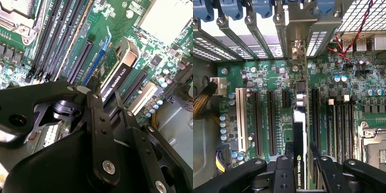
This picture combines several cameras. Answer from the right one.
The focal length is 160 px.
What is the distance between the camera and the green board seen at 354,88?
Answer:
~8.6in
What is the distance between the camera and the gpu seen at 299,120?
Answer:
~5.7in
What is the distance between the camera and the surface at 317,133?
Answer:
~8.6in
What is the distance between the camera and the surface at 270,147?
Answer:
~8.6in
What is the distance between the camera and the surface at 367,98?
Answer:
~8.6in
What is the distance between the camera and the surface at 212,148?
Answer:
~8.3in
